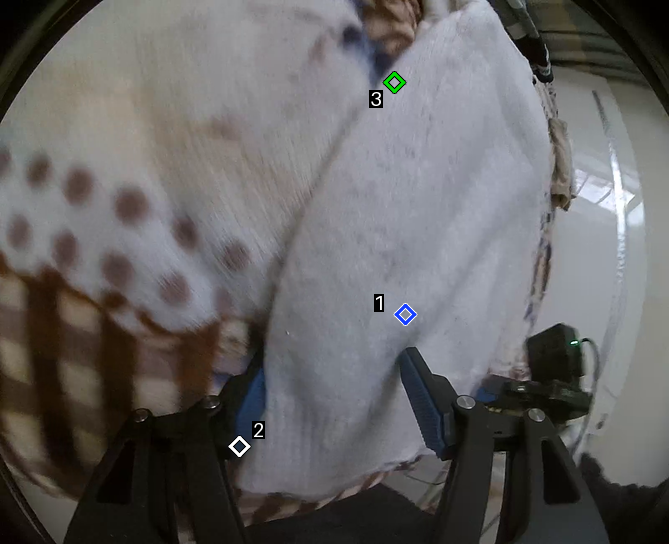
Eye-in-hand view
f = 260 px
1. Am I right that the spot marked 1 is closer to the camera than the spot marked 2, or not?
No.
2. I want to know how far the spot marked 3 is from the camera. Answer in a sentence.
From the lens, the spot marked 3 is about 81 millimetres away.
